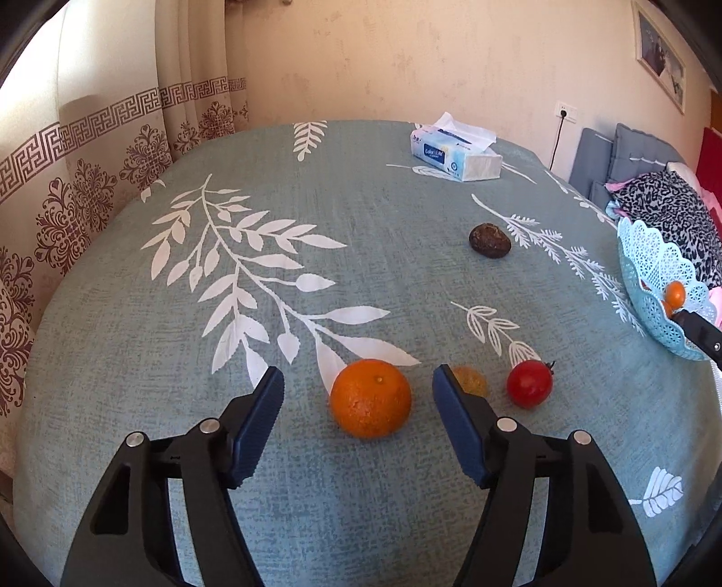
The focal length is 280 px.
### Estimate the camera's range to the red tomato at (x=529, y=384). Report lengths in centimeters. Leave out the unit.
12.9

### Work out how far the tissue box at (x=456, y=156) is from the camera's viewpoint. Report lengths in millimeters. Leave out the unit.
329

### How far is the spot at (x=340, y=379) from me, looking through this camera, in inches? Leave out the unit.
4.9

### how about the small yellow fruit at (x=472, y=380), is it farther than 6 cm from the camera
yes

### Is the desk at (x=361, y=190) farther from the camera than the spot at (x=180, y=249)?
yes

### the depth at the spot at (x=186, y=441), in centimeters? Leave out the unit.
6.1

